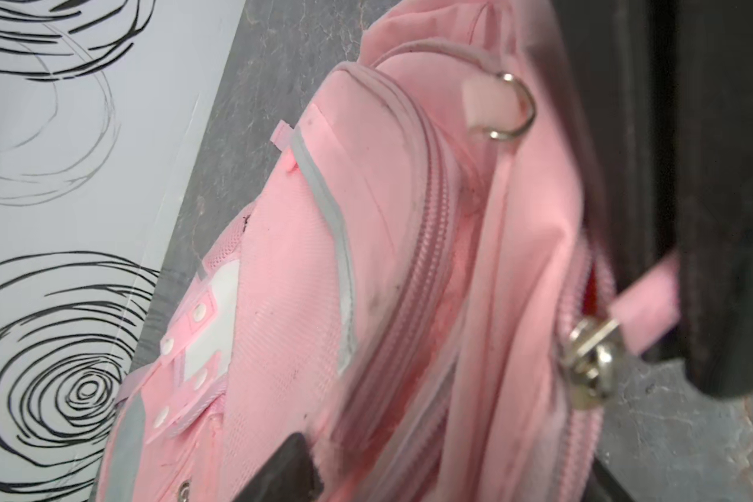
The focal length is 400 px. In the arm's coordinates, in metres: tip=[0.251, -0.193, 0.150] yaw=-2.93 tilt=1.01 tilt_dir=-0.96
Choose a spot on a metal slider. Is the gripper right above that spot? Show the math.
Metal slider: at (594, 352)
Spot straight below the gripper: (577, 432)
Gap right in the image ≈ 0.044 m
Gap up in the image ≈ 0.016 m
Image right, in the arm's axes = (cos(yaw), sin(yaw)) = (cos(-2.93), sin(-2.93)) = (-0.978, -0.210)
Image up, in the arm's axes = (-sin(yaw), cos(yaw)) = (0.210, -0.978)
Move = gap right · image right + gap up · image up = 0.044 · (-0.978, -0.210) + 0.016 · (0.210, -0.978) = (-0.040, -0.025) m
Target = tip + move = (0.251, -0.193) + (-0.040, -0.025) = (0.211, -0.218) m
Length of the move = √((-0.040)² + (-0.025)²) = 0.047 m
Lined up (within 0.02 m)? 0.047 ≥ 0.02, so no
